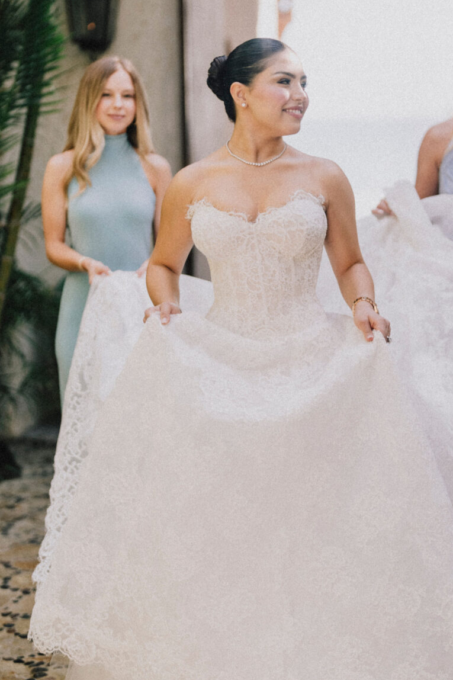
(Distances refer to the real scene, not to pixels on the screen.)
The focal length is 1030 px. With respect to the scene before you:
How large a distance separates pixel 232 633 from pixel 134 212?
2203 mm

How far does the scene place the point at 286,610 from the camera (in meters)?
2.26

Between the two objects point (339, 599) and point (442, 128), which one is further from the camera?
point (442, 128)

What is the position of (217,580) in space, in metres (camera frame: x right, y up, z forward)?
(-0.02, -0.54, 2.31)

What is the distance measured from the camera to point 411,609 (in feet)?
7.44

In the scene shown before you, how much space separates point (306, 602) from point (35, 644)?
698mm

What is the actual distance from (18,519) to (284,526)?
3.06 m

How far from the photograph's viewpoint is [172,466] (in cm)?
240

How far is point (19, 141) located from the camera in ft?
19.9

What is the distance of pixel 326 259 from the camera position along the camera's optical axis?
11.5 feet

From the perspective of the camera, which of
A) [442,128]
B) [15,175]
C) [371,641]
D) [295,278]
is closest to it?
[371,641]

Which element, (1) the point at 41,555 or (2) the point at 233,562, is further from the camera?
(1) the point at 41,555

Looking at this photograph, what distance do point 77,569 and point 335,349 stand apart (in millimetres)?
838

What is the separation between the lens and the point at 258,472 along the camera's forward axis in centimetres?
234

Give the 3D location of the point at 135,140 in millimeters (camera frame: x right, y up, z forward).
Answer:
(-374, 819, 4286)

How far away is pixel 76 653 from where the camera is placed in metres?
2.45

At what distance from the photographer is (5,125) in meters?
5.31

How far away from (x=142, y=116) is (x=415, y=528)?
246 cm

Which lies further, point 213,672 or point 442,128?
point 442,128

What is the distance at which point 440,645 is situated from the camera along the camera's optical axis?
226 centimetres

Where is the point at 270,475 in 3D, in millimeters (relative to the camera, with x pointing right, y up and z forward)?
(101, -309, 2335)

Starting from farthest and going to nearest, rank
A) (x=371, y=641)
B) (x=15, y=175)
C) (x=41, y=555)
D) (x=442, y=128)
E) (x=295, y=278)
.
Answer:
1. (x=15, y=175)
2. (x=442, y=128)
3. (x=41, y=555)
4. (x=295, y=278)
5. (x=371, y=641)

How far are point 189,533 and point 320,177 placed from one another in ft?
3.33
